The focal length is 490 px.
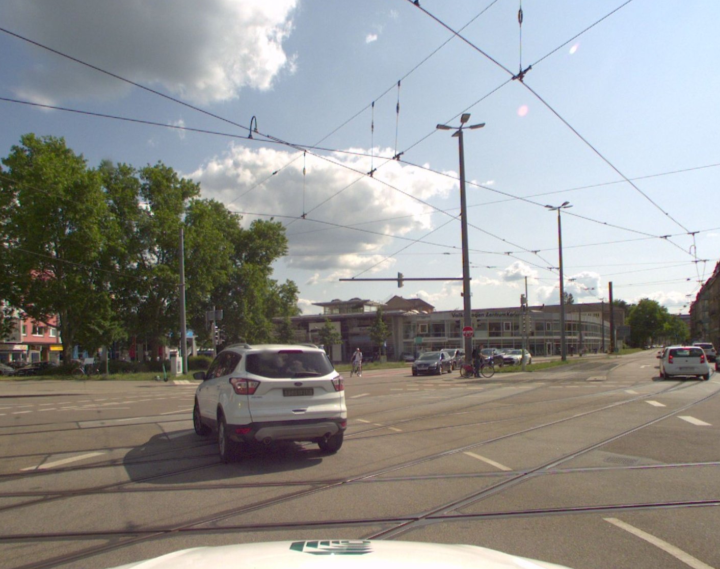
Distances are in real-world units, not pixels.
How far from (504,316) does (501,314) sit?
2.30ft

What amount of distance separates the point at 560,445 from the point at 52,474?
727 centimetres

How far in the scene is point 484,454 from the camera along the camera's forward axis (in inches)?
272

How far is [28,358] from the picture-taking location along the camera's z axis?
57.0 metres

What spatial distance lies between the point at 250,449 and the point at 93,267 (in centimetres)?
3892

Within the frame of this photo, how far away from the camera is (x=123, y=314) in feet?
137

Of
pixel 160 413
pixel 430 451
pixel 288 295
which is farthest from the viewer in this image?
pixel 288 295

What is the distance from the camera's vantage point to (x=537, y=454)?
6.98 m

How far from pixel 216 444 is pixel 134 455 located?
1.31 m

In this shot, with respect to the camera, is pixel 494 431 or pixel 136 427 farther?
pixel 136 427

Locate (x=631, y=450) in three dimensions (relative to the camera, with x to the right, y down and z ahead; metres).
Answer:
(3.85, 2.36, 7.12)

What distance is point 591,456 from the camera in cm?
679

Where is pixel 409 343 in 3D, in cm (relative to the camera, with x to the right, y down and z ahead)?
(767, 951, 7940)

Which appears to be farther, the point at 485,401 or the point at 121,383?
the point at 121,383

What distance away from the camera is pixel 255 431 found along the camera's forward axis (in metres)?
5.99

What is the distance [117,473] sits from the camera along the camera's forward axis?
235 inches

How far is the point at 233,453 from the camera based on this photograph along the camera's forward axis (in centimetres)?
627

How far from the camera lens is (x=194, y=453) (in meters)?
7.28

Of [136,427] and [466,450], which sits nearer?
[466,450]

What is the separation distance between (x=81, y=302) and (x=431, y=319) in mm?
48482

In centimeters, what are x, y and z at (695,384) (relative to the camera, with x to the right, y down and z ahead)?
(1219, 370, 1876)

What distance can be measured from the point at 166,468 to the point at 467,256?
923 inches

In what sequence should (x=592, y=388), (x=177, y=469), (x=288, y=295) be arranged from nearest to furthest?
(x=177, y=469) → (x=592, y=388) → (x=288, y=295)
